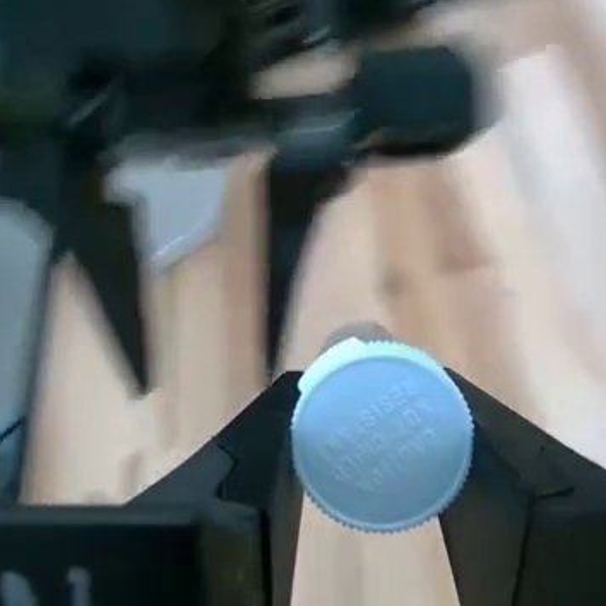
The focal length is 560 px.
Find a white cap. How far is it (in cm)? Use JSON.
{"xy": [380, 418], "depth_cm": 8.3}
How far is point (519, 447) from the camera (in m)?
0.072
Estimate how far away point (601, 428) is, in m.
0.326
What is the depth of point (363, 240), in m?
0.442
